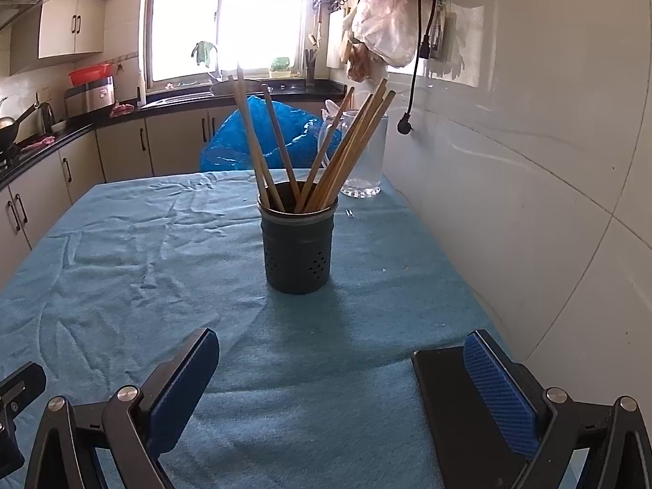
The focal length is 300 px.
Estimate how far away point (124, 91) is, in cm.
145.5
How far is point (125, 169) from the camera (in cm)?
133.3
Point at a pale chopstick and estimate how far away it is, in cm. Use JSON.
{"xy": [269, 105], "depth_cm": 30.1}
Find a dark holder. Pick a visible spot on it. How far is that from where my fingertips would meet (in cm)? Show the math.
Where the fingertips would meet: pixel (343, 326), depth ~ 12.9 cm
Dark holder: pixel (297, 240), depth ~ 27.8 cm
Forward = object depth - fingertip depth = 27.8 - 12.9 = 14.9 cm
Right of the fingertips ~ -4.3 cm
Down from the fingertips ~ -4.0 cm
Distance = sqrt(forward**2 + right**2 + down**2) = sqrt(14.9**2 + (-4.3)**2 + (-4.0)**2) = 16.0 cm
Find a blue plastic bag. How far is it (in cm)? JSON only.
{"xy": [226, 151], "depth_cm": 77.2}
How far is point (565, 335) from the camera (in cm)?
29.3
